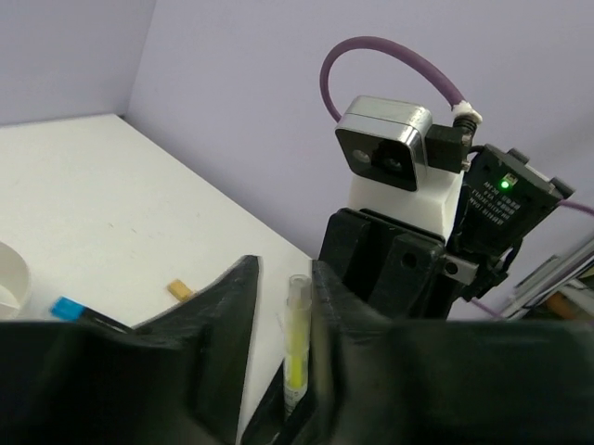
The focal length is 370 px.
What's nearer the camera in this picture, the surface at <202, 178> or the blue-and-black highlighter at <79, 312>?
the blue-and-black highlighter at <79, 312>
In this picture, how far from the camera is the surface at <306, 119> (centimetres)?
76.5 centimetres
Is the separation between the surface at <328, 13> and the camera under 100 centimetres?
yes
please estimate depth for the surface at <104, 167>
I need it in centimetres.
72.1 centimetres
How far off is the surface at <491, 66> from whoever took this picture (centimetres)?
61.5 centimetres
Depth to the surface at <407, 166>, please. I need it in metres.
0.170 metres
